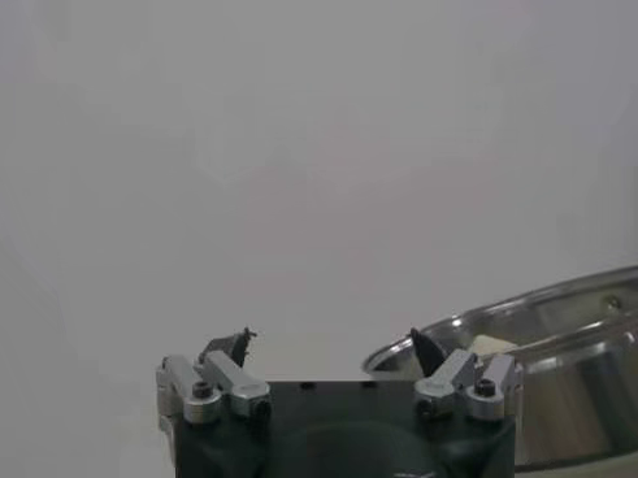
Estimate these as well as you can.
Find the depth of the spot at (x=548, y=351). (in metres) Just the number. 0.27
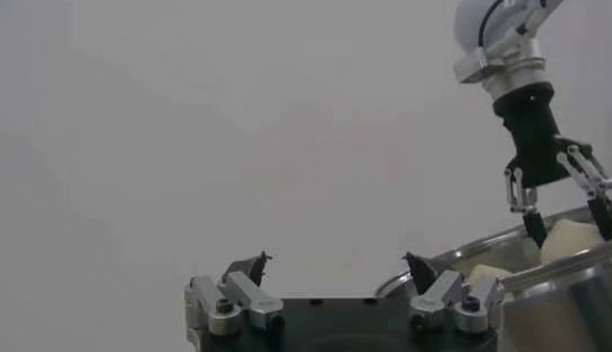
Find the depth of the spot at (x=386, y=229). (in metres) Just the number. 0.68
